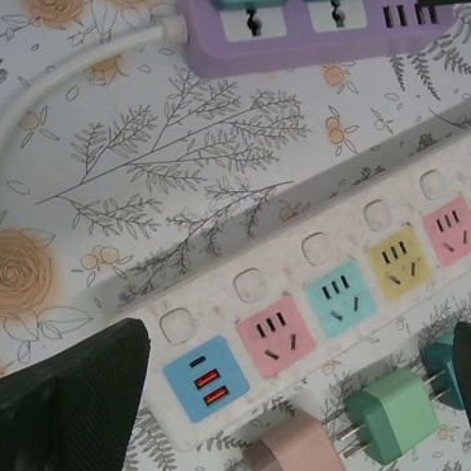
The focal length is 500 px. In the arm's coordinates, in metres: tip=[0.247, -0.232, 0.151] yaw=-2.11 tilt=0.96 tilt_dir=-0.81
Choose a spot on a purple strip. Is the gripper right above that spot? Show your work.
Purple strip: at (307, 28)
Going straight down, the gripper lands at: (222, 313)
Error right in the picture ≈ 0.041 m
Error up in the picture ≈ 0.150 m
Picture right, in the arm's axes = (cos(yaw), sin(yaw)) = (cos(-2.11), sin(-2.11)) = (-0.513, -0.858)
Picture up, in the arm's axes = (-sin(yaw), cos(yaw)) = (0.858, -0.513)
Move = error right * picture right + error up * picture up = 0.041 * (-0.513, -0.858) + 0.150 * (0.858, -0.513) = (0.108, -0.112) m
Target = tip + move = (0.247, -0.232) + (0.108, -0.112) = (0.355, -0.344) m
Distance to move = sqrt(0.108^2 + (-0.112)^2) = 0.156 m
Lined up (within 0.02 m)? 0.156 >= 0.02, so no
